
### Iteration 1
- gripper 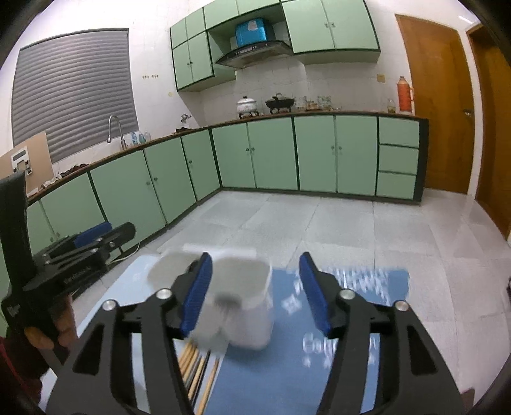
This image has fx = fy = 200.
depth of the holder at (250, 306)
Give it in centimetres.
16.8

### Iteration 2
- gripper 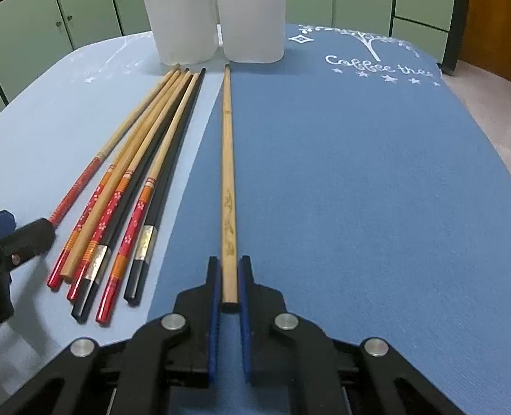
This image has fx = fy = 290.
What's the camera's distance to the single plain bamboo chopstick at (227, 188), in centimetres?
16.0
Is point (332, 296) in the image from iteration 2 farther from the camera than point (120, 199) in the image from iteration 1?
No
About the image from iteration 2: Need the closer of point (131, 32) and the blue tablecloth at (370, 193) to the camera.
blue tablecloth at (370, 193)
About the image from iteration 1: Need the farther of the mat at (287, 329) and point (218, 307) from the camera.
mat at (287, 329)
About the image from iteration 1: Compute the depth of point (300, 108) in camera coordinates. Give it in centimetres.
159.9
